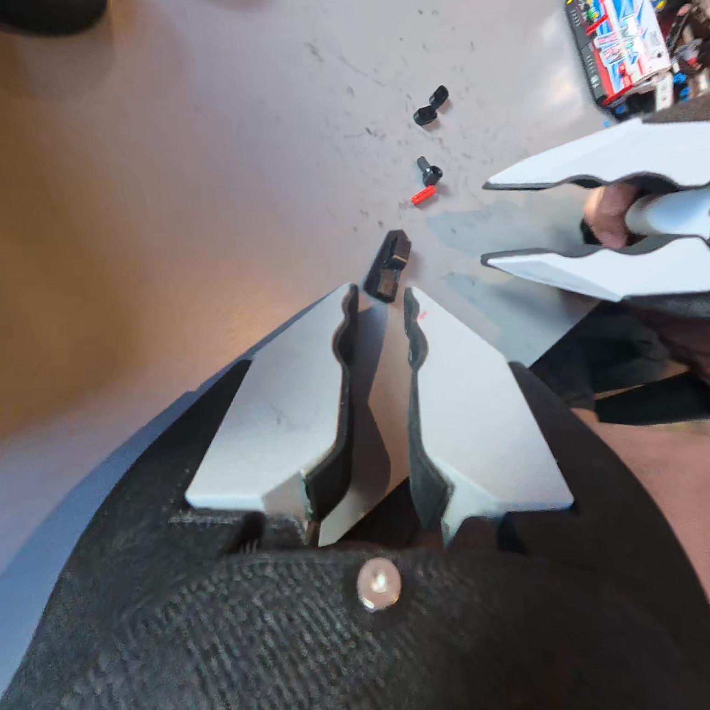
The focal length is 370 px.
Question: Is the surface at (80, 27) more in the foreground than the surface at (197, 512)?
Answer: No

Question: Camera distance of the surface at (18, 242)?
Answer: Around 10.7 cm

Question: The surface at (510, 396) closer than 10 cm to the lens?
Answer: Yes

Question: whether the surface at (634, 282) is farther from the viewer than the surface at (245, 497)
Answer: Yes

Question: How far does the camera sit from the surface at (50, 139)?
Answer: Around 11.2 cm

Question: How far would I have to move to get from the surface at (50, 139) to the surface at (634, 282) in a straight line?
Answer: Around 22.2 cm

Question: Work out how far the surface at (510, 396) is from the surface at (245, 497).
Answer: Around 5.8 cm

